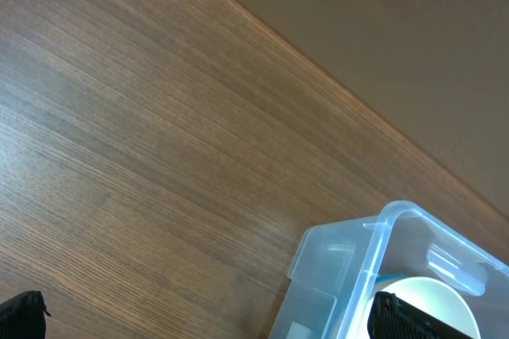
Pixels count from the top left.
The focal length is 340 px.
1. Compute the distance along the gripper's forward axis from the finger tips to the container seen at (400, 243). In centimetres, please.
22.7 centimeters
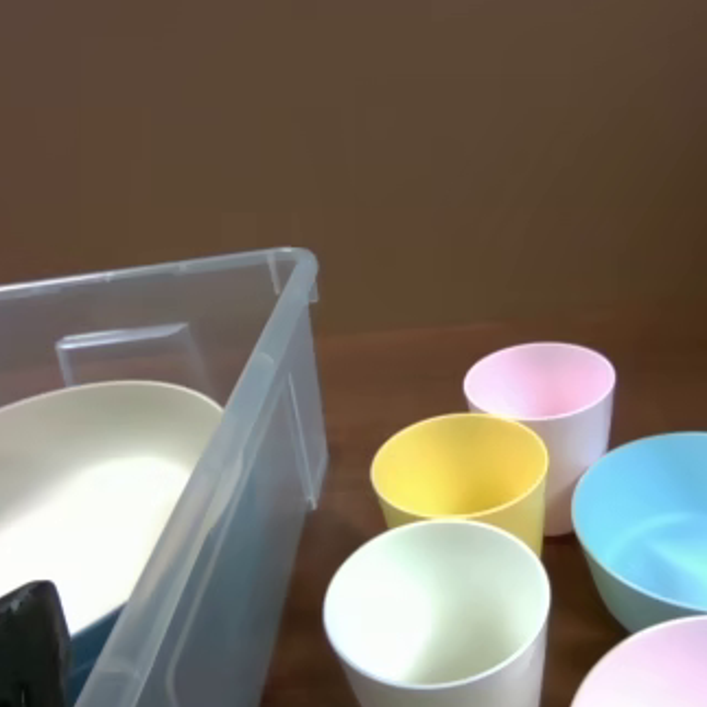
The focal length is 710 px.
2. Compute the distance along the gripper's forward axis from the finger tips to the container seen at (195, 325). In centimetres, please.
35.6 centimeters
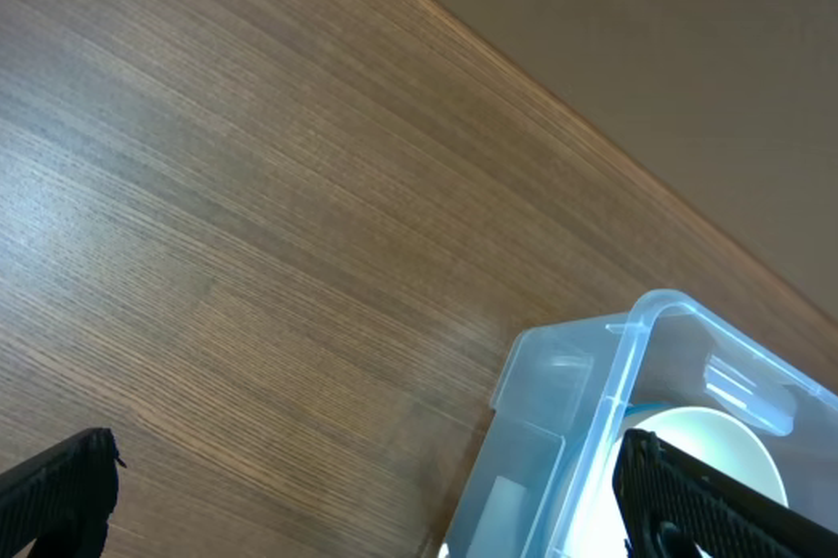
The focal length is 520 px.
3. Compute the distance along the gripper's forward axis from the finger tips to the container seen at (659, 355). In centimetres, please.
20.8 centimeters
